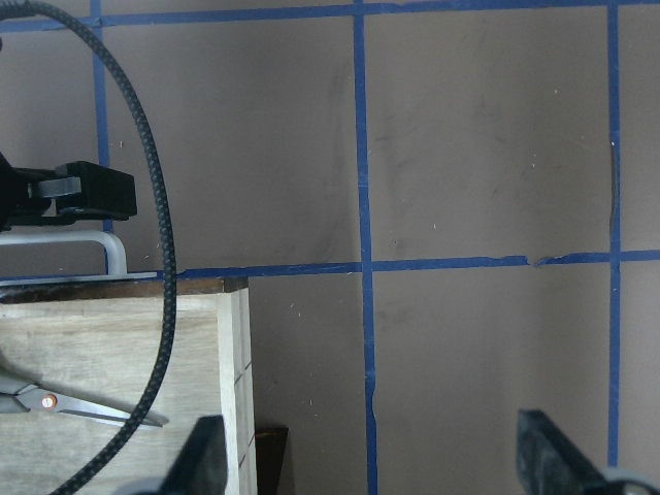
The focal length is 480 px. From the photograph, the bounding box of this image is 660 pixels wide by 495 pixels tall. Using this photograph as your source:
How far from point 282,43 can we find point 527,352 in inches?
14.49

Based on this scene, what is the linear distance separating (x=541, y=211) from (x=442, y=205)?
93 mm

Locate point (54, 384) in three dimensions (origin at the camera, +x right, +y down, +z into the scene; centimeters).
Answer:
(-19.7, 9.6, 33.8)

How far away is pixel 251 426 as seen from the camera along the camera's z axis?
33.1 cm

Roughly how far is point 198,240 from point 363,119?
0.19m

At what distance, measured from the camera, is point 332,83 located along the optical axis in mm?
436

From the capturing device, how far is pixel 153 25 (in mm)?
431

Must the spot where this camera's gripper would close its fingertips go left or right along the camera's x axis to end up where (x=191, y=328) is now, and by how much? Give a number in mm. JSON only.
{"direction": "left", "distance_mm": 111}

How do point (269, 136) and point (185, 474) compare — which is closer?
point (185, 474)

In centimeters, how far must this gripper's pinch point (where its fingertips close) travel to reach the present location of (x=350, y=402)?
31.4

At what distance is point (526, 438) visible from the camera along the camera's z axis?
0.453 ft

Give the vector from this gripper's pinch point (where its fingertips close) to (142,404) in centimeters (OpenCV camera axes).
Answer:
(-12.7, 3.7, 13.0)

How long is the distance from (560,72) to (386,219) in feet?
0.68

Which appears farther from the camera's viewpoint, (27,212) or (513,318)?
(513,318)

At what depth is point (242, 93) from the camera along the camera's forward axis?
43.6cm

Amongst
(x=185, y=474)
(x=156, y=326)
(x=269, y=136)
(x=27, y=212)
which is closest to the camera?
(x=185, y=474)

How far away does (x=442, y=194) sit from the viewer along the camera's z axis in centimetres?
44.5

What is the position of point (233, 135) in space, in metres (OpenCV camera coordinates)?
(-0.090, -0.104, 0.440)

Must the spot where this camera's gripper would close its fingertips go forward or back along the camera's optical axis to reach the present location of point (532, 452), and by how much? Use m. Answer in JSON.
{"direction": "back", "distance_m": 0.027}

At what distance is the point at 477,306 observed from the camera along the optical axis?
45.4 centimetres

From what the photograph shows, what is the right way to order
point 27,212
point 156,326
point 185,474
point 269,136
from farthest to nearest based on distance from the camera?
point 269,136 → point 156,326 → point 27,212 → point 185,474

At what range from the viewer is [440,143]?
0.44 meters

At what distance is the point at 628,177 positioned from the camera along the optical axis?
445mm

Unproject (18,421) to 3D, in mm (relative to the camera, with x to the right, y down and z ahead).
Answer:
(-222, 122, 338)

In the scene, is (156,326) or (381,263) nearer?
(156,326)

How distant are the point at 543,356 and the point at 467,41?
303 mm

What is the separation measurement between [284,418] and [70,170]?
29.9 centimetres
